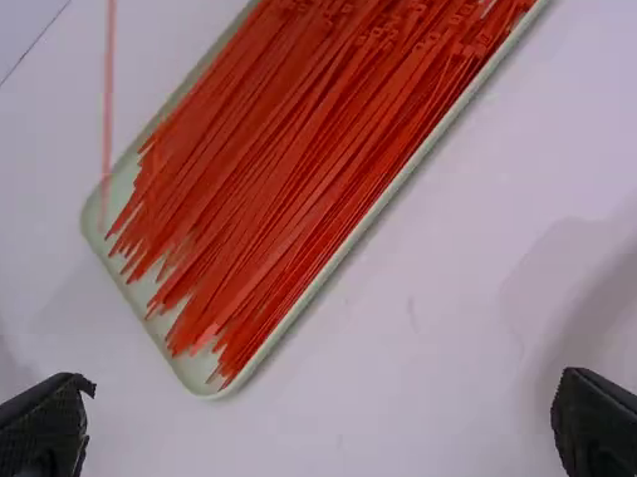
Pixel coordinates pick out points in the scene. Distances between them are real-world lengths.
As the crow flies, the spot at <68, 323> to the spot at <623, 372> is 40.0 cm.
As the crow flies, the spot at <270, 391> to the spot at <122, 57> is 44.0 cm.
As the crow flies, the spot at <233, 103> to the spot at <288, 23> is 8.7 cm.
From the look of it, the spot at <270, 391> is 30.4 cm from the camera.
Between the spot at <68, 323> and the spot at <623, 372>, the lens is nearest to the spot at <623, 372>.
